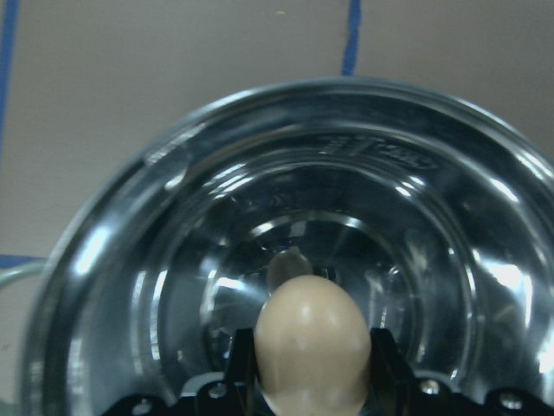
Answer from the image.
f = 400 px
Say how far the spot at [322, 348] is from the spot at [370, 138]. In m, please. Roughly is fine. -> 0.09
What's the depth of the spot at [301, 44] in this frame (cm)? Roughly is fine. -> 29
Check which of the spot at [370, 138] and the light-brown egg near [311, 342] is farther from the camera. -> spot at [370, 138]
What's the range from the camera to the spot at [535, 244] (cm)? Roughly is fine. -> 18
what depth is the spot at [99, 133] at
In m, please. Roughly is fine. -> 0.28
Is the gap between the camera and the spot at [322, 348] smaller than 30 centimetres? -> yep
